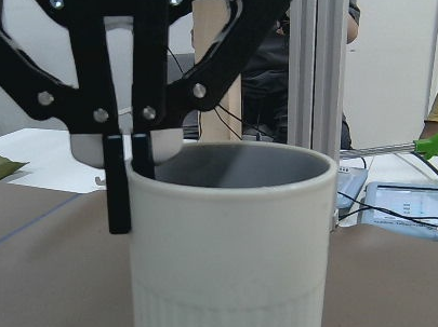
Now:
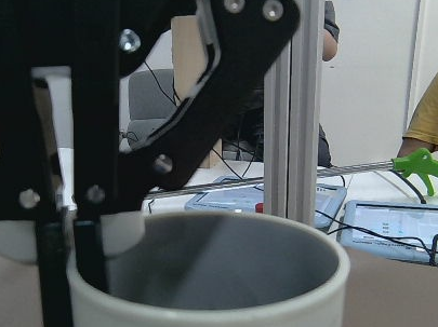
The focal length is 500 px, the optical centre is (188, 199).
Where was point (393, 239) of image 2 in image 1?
[414, 219]
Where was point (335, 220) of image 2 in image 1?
[356, 201]
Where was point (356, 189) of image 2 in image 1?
[377, 171]
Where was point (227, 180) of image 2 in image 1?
hidden
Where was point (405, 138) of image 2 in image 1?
[426, 122]
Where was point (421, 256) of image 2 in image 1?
out of view
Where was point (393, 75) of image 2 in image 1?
[415, 58]
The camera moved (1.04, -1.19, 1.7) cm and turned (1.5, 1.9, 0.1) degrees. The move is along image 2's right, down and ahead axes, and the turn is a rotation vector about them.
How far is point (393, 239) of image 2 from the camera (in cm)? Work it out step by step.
In image 1: (414, 219)
Lens distortion: small
Corrected for the turn = (414, 219) rotated by (-1.5, -1.9, -0.1) degrees = (395, 231)
Shift in y = 231 - 239 = -8 px, too small to triangulate
Estimated depth ≈ 83.6 cm
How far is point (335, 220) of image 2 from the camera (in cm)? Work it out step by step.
In image 1: (356, 201)
Lens distortion: small
Corrected for the turn = (356, 201) rotated by (-1.5, -1.9, -0.1) degrees = (338, 214)
Shift in y = 214 - 220 = -6 px, too small to triangulate
Estimated depth ≈ 91.9 cm
